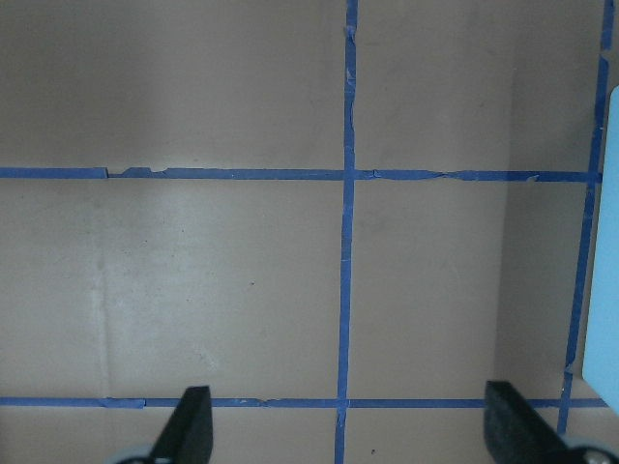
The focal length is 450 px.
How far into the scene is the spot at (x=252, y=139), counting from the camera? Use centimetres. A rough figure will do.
Estimated at 43 cm.
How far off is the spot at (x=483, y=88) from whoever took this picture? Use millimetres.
Depth: 422 mm.
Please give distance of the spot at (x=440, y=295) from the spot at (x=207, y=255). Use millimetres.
Looks like 238 mm.
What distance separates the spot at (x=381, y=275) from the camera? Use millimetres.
Depth: 453 mm.
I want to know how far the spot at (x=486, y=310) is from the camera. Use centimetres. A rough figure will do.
46 cm or so.
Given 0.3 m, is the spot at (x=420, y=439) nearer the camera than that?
No
